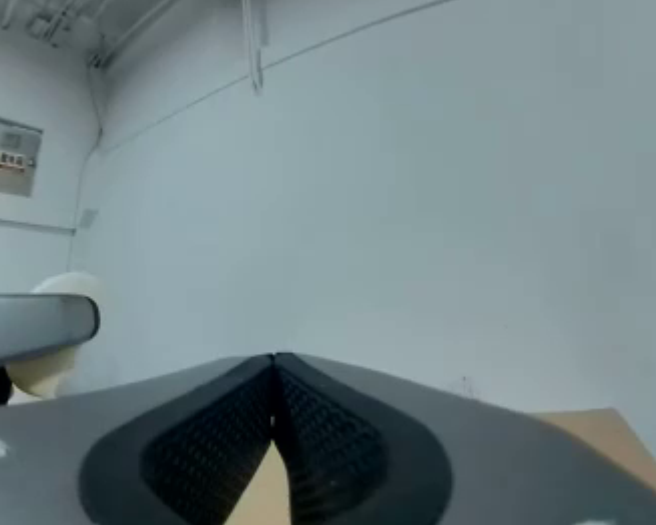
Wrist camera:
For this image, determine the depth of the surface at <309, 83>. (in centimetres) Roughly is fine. Approximately 104 centimetres.
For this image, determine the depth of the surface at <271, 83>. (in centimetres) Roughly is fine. Approximately 112 centimetres.
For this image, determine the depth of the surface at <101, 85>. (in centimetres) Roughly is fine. Approximately 177 centimetres.
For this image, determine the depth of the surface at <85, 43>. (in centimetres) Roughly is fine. Approximately 150 centimetres.
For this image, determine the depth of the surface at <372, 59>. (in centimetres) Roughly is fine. Approximately 94 centimetres.
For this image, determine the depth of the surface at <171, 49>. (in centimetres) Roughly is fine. Approximately 146 centimetres.
